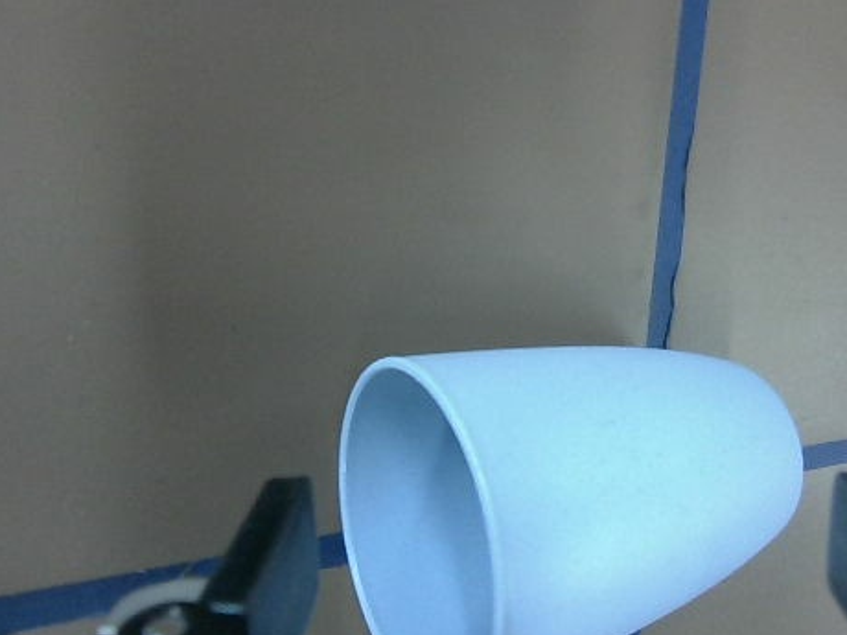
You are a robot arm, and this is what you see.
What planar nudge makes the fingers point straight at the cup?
Left 0.5 centimeters; down 0.5 centimeters.
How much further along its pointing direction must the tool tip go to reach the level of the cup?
1.0 centimeters.
